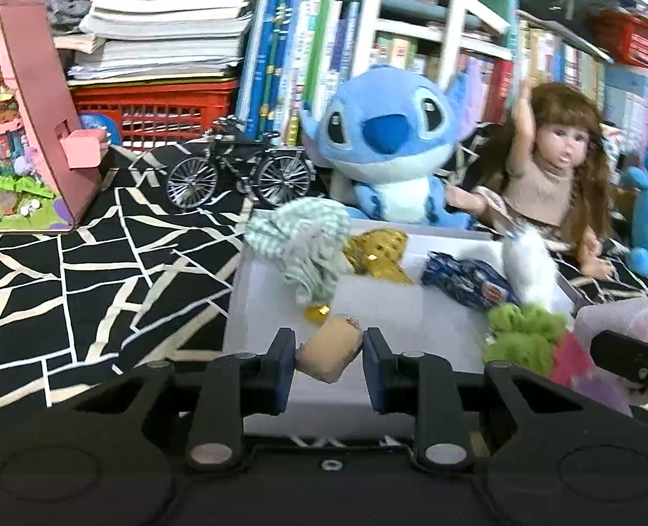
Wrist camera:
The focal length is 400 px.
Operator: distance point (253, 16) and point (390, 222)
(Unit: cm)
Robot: Roughly 29.5cm
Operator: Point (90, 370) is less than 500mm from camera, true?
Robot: Yes
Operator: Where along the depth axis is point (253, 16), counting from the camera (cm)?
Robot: Roughly 40.7cm
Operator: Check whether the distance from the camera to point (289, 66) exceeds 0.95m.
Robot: No
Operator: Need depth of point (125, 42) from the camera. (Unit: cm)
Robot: Roughly 37.4cm
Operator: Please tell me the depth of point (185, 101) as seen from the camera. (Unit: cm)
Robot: Roughly 42.4cm
